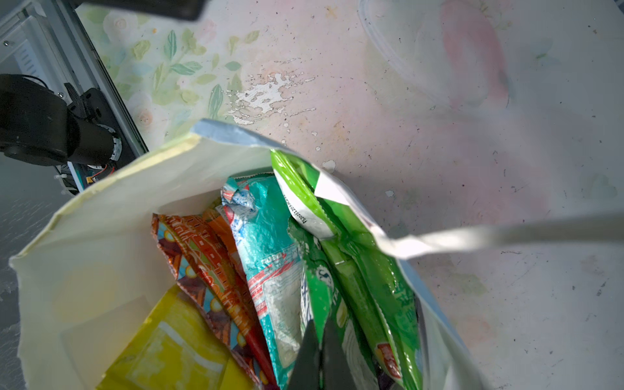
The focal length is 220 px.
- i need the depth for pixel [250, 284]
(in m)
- 0.118 m
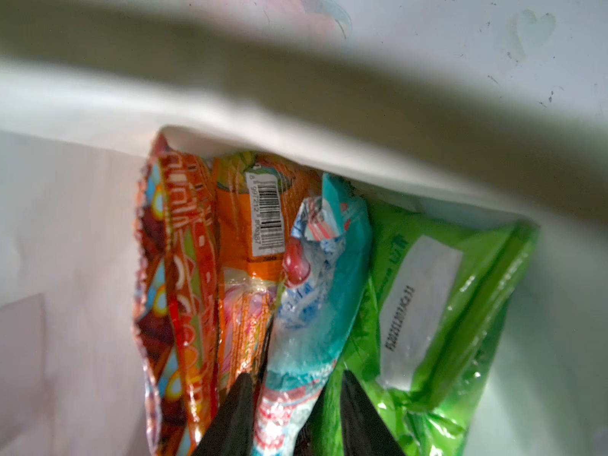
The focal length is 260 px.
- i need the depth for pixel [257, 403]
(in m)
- 0.134 m
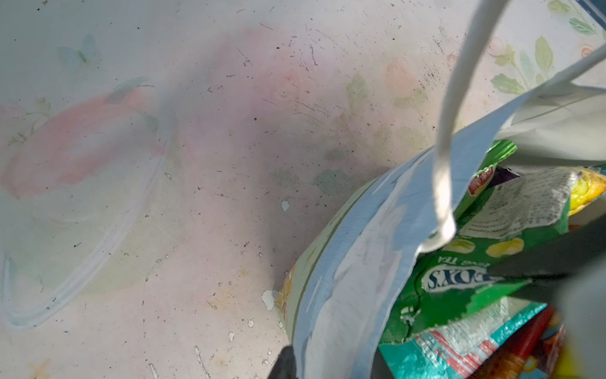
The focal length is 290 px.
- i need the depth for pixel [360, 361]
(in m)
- 0.086 m
